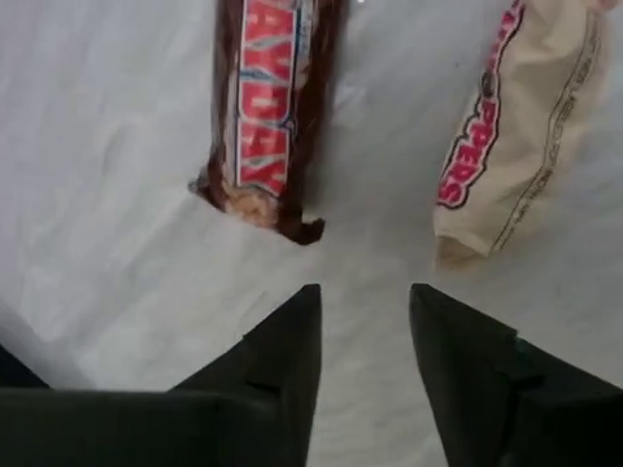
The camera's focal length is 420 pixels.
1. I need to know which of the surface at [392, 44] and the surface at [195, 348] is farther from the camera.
surface at [195, 348]
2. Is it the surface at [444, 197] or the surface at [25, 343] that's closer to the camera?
surface at [444, 197]
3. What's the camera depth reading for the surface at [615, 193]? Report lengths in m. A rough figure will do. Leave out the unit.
0.12
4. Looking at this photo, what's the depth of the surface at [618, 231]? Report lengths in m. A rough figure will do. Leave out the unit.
0.12
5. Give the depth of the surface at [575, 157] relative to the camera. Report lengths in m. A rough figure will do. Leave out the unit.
0.12
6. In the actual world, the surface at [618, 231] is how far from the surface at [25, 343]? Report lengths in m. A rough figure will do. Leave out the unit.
0.22
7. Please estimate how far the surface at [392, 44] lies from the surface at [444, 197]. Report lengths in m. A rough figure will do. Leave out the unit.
0.04
